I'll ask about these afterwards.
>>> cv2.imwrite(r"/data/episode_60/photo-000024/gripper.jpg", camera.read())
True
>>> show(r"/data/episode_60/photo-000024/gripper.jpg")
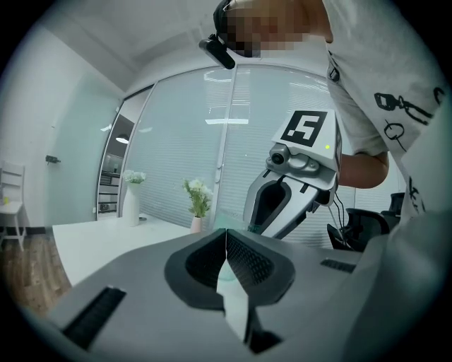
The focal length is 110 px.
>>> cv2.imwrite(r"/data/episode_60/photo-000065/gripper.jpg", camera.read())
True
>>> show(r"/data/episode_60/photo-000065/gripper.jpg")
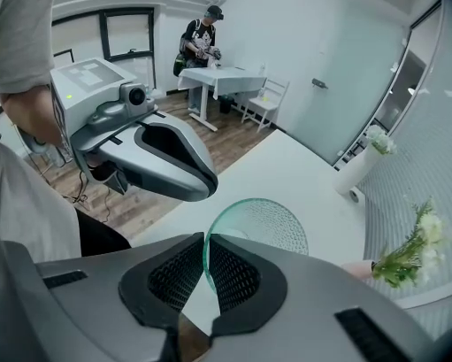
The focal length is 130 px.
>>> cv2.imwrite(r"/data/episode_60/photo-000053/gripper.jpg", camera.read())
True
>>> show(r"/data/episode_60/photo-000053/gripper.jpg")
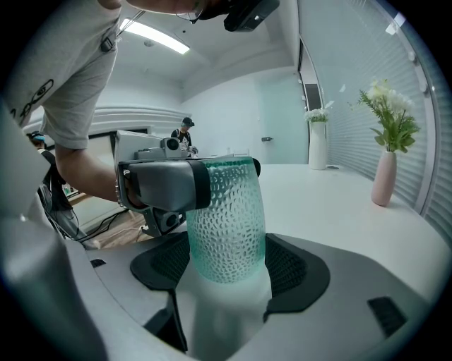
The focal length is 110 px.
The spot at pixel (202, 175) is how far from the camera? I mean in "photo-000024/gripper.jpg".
70.3 cm
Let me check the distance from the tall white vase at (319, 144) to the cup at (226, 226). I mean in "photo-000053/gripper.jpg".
60.2 cm
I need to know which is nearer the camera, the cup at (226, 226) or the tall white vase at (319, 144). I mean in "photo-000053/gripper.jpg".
The cup
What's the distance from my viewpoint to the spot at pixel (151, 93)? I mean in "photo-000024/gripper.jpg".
86.3 cm
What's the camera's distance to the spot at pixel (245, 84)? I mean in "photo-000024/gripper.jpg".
72.3 cm
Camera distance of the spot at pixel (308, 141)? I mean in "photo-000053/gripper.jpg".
159.2 cm
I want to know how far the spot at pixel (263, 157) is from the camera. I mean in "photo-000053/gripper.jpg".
210.4 cm
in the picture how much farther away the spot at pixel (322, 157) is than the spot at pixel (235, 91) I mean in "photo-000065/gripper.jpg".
49.7 cm
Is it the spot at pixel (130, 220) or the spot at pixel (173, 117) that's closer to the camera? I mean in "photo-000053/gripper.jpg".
The spot at pixel (130, 220)
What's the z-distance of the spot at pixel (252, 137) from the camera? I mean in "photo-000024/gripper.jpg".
68.2 cm
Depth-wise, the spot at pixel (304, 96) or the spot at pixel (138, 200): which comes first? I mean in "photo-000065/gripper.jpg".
The spot at pixel (138, 200)
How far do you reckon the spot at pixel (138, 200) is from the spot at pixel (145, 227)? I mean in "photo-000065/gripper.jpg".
25.4 cm
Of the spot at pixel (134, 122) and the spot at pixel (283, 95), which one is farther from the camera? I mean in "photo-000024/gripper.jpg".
The spot at pixel (134, 122)
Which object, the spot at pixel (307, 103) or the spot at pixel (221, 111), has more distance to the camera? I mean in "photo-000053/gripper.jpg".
The spot at pixel (221, 111)
